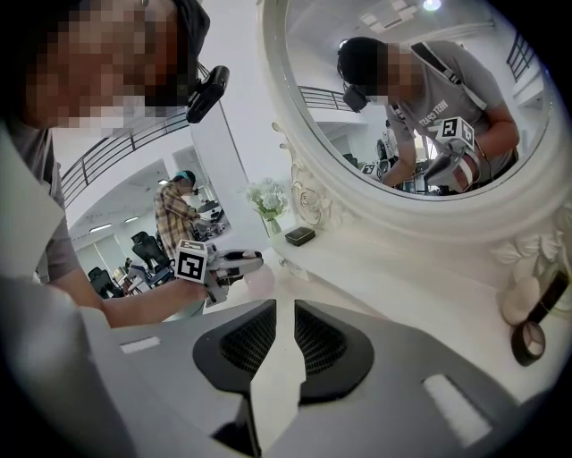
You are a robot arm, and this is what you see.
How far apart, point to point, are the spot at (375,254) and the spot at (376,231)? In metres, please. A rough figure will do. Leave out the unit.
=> 0.05
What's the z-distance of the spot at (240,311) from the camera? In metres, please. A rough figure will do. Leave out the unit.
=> 0.08
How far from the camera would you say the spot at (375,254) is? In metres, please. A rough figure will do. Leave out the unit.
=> 0.22
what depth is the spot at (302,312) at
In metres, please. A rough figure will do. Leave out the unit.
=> 0.09
